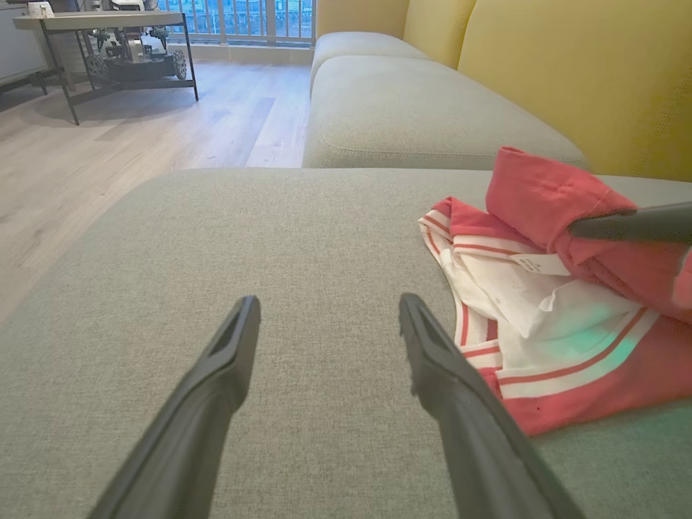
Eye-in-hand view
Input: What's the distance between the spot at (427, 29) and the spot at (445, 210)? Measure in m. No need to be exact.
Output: About 2.05 metres apart.
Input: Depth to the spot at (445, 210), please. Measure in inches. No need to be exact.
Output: 12 inches from the camera.
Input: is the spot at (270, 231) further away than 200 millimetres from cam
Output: Yes
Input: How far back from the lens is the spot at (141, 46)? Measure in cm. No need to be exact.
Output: 246 centimetres.
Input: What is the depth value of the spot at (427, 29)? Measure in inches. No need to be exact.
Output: The depth is 76 inches.
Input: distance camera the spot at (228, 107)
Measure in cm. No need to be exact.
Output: That's 209 centimetres.
